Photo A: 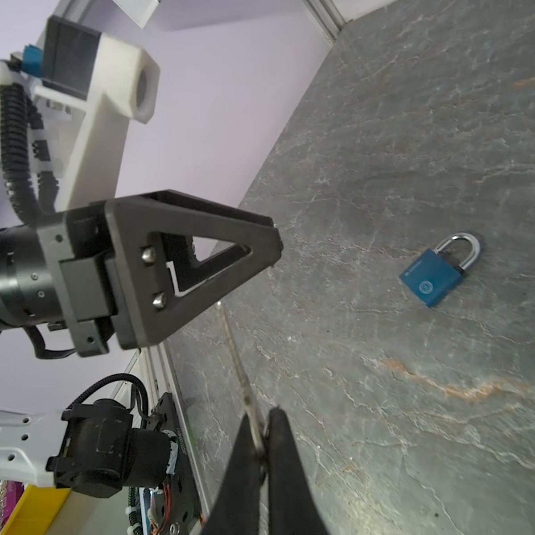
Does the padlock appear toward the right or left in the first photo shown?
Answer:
Right.
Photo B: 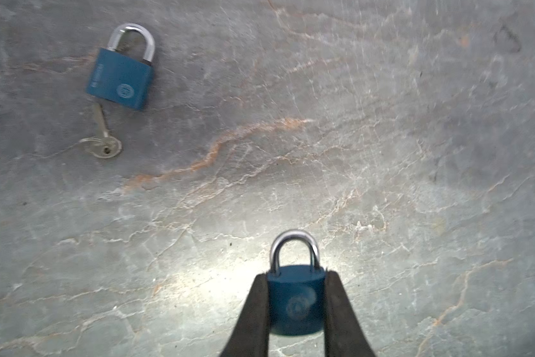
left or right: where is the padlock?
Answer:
Left.
